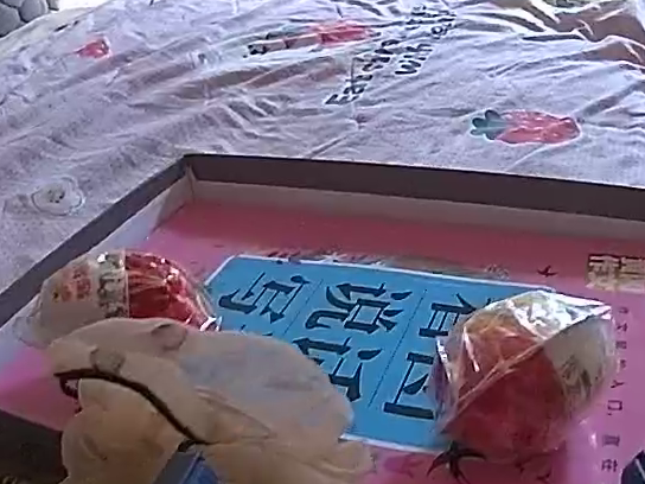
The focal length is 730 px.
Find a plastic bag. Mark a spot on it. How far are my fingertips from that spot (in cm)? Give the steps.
Where the fingertips would meet: at (431, 475), depth ≈ 12.9 cm
Plastic bag: at (528, 362), depth ≈ 21.8 cm
Ahead = object depth − fingertip depth = 21.8 − 12.9 = 8.9 cm
Right of the fingertips ≈ 3.0 cm
Down from the fingertips ≈ -1.0 cm
Distance = √(ahead² + right² + down²) = √(8.9² + 3.0² + (-1.0)²) = 9.4 cm
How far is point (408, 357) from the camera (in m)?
0.296
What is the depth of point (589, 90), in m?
0.554
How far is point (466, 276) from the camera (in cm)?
34.7
